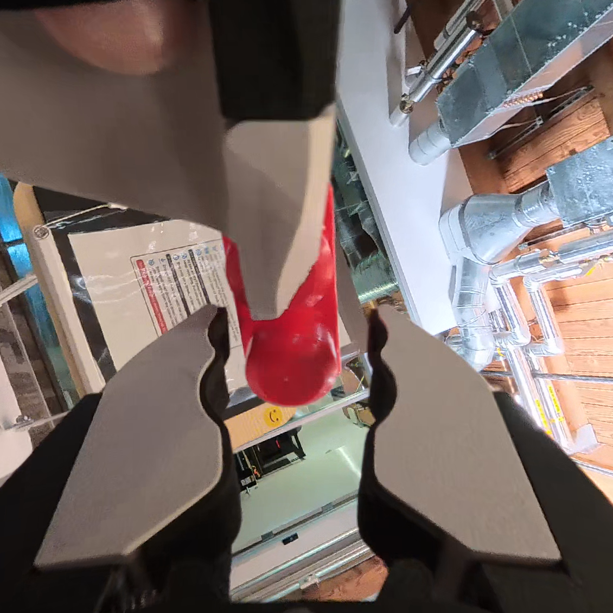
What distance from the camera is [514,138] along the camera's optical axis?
3.10m

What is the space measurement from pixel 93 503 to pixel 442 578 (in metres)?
0.06

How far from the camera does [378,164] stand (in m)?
3.11

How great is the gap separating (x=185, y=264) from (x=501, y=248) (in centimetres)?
264.4

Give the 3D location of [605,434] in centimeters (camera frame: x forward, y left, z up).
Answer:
(315.9, -218.8, -95.2)

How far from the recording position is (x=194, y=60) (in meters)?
0.06

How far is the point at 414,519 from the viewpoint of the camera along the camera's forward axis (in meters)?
0.07

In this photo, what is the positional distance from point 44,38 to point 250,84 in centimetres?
3.0

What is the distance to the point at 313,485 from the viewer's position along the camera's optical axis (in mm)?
4594

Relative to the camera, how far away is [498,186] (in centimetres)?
335.7

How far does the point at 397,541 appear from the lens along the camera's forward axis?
0.07m

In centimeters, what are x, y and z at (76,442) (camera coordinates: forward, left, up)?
(7.9, 4.3, -2.6)

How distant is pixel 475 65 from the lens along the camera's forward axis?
7.687 ft

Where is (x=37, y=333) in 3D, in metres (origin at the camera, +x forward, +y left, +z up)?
(2.822, 1.754, -0.189)

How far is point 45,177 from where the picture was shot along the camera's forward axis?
0.241 ft
